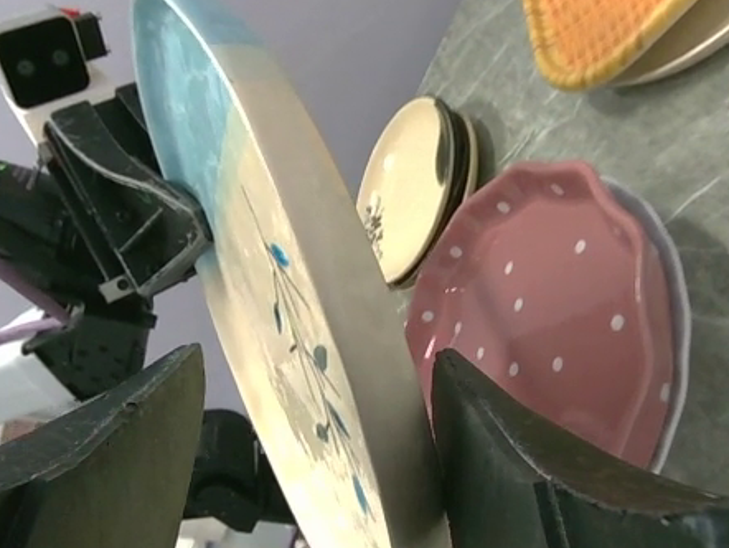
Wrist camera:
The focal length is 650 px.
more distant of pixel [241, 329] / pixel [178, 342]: pixel [178, 342]
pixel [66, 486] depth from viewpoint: 7.4 cm
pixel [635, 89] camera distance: 34.8 cm
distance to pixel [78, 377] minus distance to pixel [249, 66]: 30.3 cm
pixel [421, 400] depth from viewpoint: 12.0 cm
